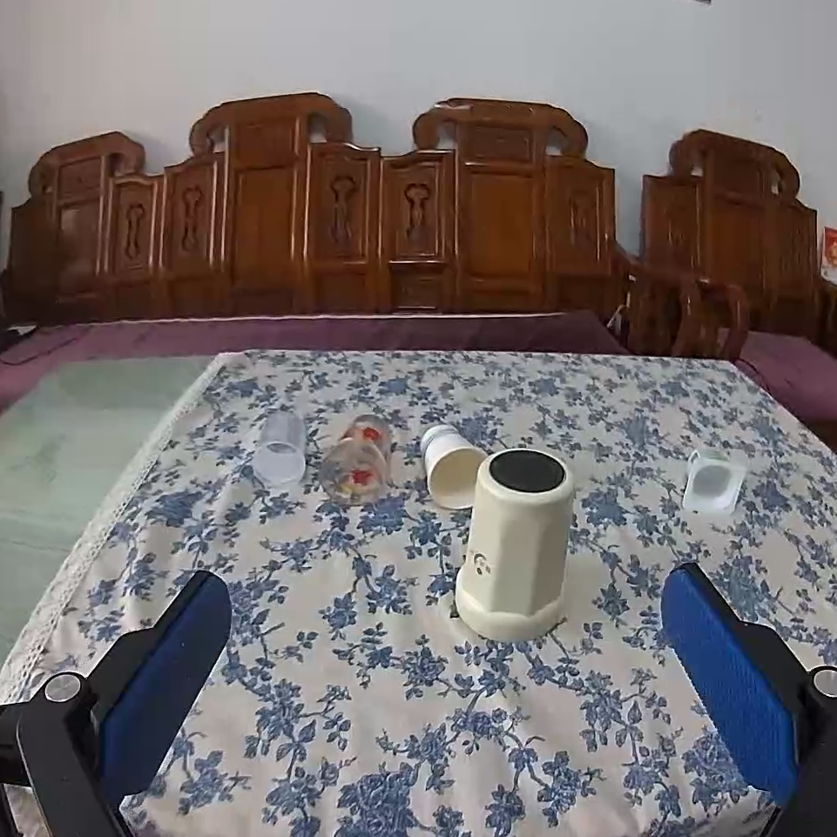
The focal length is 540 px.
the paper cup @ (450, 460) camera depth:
536 mm.
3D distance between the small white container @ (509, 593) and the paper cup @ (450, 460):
184 mm.
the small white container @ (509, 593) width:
71 mm.
